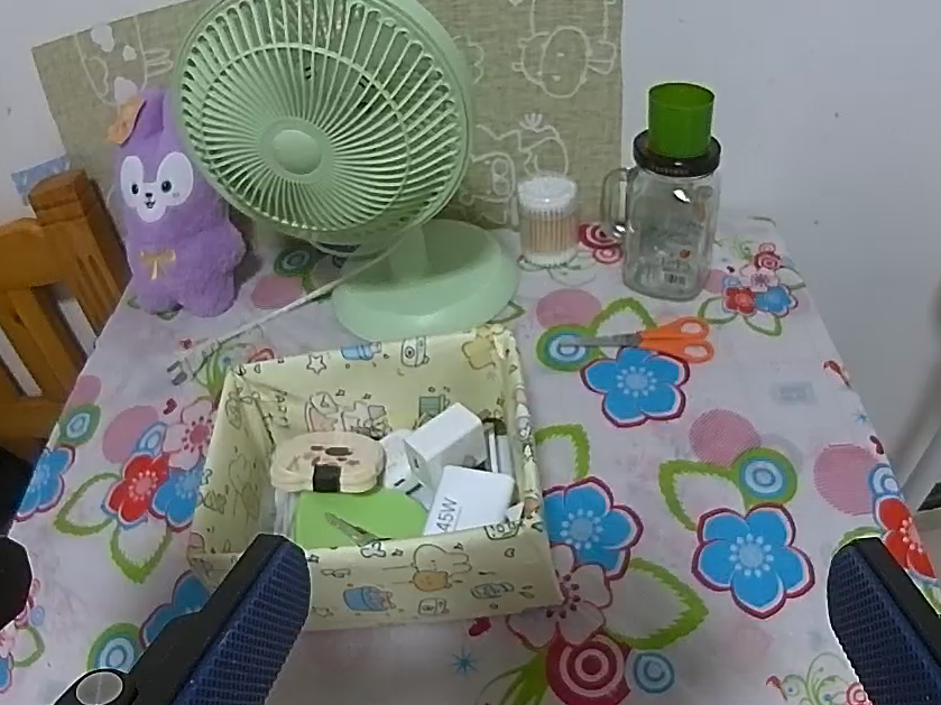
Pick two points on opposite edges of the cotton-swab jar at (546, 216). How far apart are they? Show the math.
Real size ~ 8.7 cm
Edges: (546, 174), (546, 266)
Size in pixels = 266 - 174 = 92 px
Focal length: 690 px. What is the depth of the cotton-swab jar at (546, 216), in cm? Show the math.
Depth = focal length * real size / size in pixels = 690 * 8.7 / 92 = 65.2 cm
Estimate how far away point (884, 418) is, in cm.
98.9
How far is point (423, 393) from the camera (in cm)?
45.5
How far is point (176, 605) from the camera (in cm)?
39.3
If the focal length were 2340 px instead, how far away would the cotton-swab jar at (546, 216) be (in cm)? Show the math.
Depth = focal length * real size / size in pixels = 2340 * 8.7 / 92 = 221.3 cm
